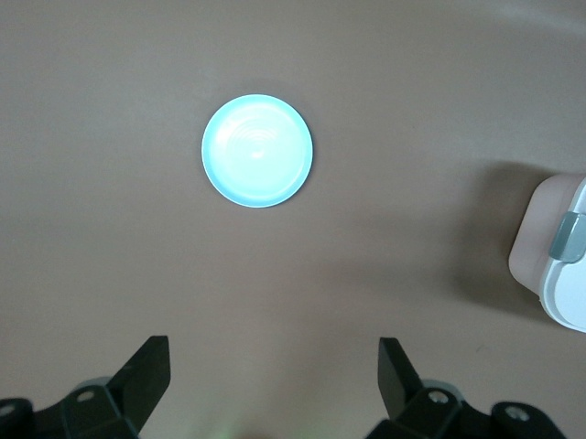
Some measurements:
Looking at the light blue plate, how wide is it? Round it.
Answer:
about 19 cm
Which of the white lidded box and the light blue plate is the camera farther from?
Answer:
the light blue plate
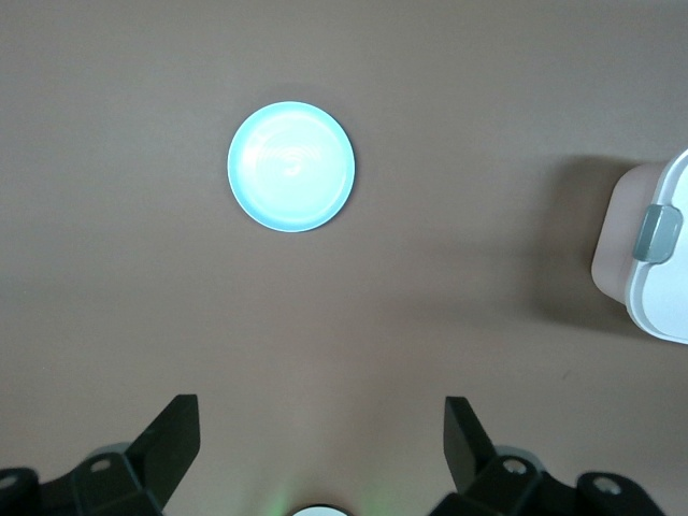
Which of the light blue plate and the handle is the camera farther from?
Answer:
the light blue plate
